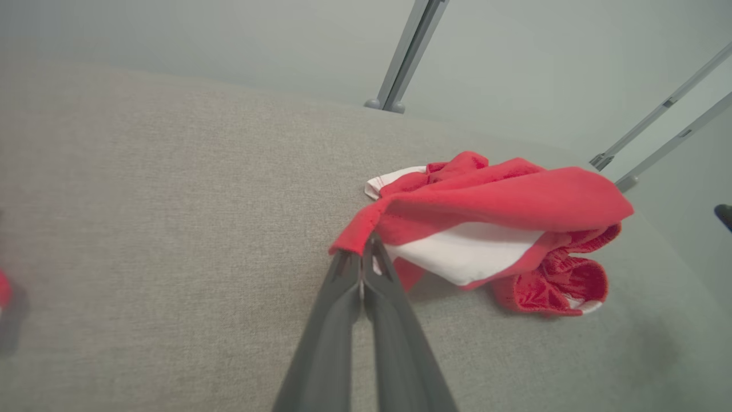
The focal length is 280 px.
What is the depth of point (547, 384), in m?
0.212
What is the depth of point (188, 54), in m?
0.512
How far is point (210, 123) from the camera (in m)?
0.262
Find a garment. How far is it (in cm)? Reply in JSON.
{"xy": [476, 222], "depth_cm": 13.7}
